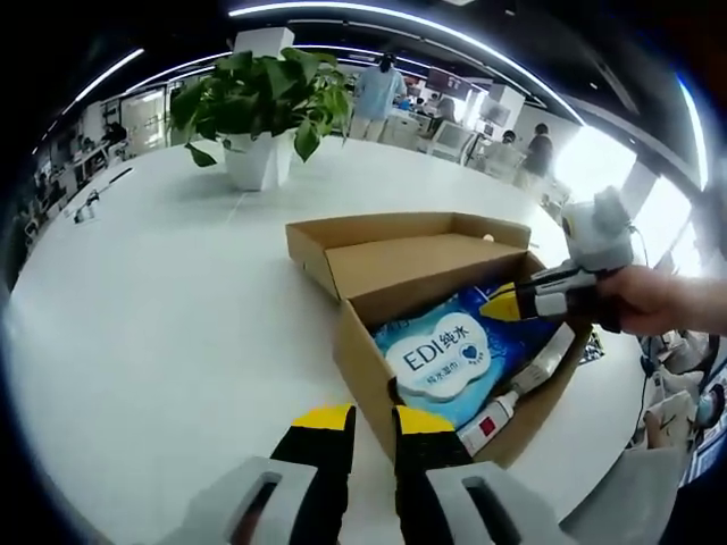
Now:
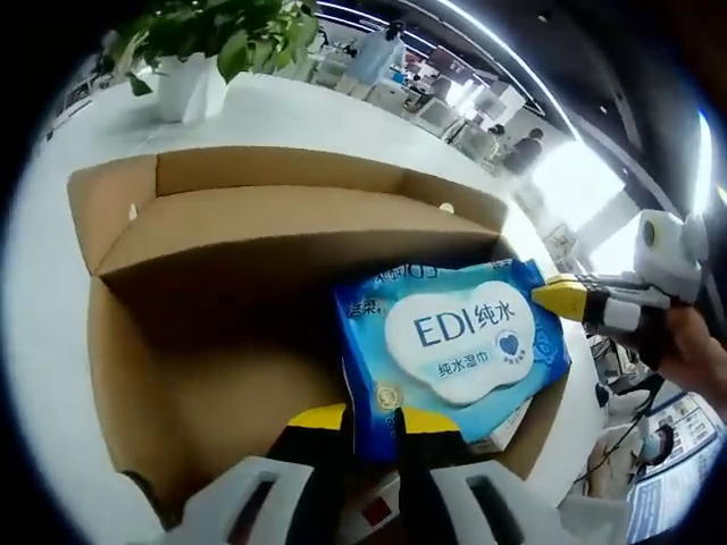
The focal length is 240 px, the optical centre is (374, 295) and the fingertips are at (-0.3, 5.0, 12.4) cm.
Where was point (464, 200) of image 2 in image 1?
[497, 229]
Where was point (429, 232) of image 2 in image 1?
[479, 263]
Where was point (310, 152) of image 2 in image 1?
[388, 214]
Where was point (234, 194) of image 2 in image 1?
[345, 255]
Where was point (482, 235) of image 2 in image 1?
[515, 255]
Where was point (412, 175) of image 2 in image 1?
[458, 217]
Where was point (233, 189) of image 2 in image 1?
[340, 248]
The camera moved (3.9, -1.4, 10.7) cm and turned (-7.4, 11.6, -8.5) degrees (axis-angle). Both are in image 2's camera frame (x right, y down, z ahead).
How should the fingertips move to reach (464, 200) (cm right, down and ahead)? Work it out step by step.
In image 1: (497, 229)
Lens distortion: too large to triangulate
Depth ≈ 24.4 cm
Right of the camera ≈ 10.2 cm
Down from the camera ≈ -10.9 cm
Offset = (right, down, depth) - fingertips = (10.2, -10.9, 24.4) - (-0.3, 5.0, 12.4) = (10.5, -15.9, 12.0) cm
Is that point where the fingertips would close? no
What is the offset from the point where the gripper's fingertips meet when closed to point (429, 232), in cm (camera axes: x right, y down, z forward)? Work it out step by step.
In image 1: (479, 263)
Lens distortion: small
Without the rotation = (479, 263) rotated by (7.4, -11.6, 8.5) degrees = (432, 246)
Parallax in y = 246 - 232 = 14 px
Pixels from centre = 246 - 295 = -49 px
Depth = (focal length · move down - pixels from centre · move ahead) / parallax = (240 · (-1.4) - (-49) · 10.7) / 14 = (-336 - (-524.3)) / 14 = 188.3 / 14 = 13.5 cm
Right of the camera ≈ 3.2 cm
Down from the camera ≈ -3.7 cm
Offset = (right, down, depth) - fingertips = (3.2, -3.7, 13.5) - (-0.3, 5.0, 12.4) = (3.5, -8.7, 1.1) cm
Is that point where the fingertips would close? no
